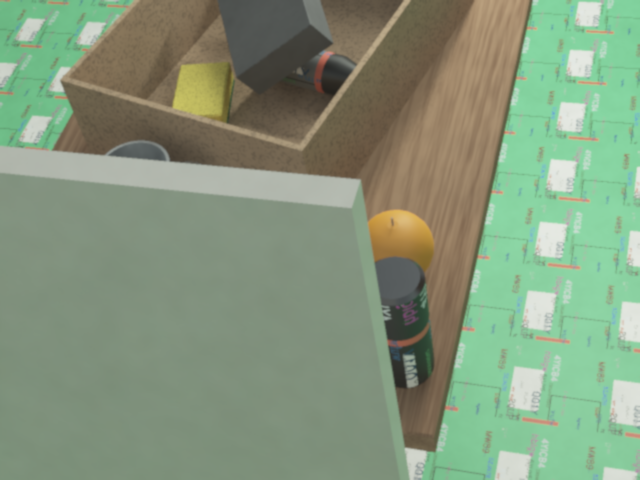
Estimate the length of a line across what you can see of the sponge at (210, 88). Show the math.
Real span ≈ 6.6 cm
Opposite edges: (177, 82), (232, 93)
Span in the image = √((232 − 177)² + (93 − 82)²) = 56 px
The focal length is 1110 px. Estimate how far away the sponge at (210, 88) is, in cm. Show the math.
Depth = focal length × real span ÷ span in the image = 1110 × 6.6 ÷ 56 = 130.8 cm
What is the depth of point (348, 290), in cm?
62.1
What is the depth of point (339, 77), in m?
1.243
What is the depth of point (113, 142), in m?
1.224
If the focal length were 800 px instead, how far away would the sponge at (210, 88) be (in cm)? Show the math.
Depth = focal length × real span ÷ span in the image = 800 × 6.6 ÷ 56 = 94.3 cm
